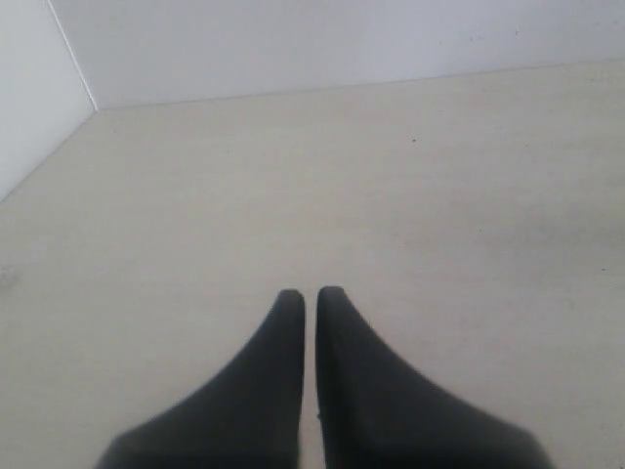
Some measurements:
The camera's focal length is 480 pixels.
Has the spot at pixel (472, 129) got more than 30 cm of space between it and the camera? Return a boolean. True
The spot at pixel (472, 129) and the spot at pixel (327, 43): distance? 21.4 cm
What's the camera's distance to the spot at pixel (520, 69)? 61.1 cm
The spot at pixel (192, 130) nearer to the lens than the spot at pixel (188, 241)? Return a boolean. False
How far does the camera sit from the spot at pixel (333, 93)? 63.5 cm
